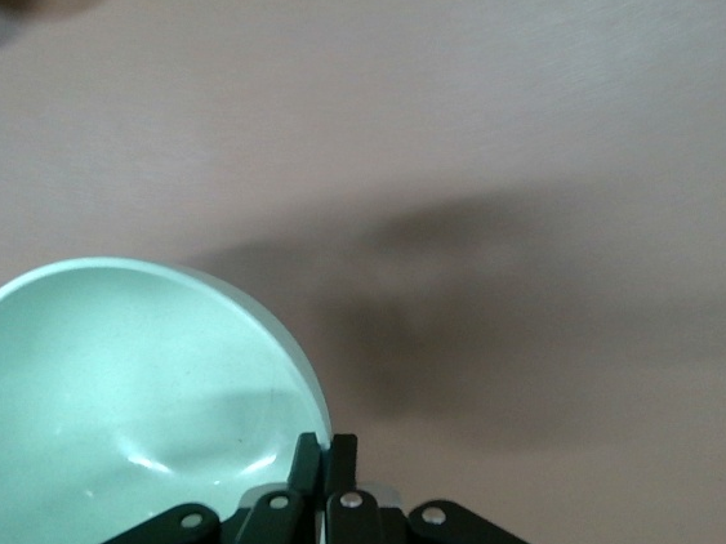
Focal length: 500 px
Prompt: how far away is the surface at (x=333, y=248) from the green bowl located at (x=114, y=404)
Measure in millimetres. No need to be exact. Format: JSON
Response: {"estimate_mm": 124}

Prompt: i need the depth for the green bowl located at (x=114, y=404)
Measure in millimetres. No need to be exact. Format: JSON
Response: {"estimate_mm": 192}

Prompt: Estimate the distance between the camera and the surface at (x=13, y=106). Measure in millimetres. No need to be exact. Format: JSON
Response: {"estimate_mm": 284}

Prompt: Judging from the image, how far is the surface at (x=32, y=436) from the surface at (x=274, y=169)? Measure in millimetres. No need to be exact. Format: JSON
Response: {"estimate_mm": 156}

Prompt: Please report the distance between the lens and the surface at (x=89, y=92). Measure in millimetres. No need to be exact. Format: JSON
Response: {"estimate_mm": 270}

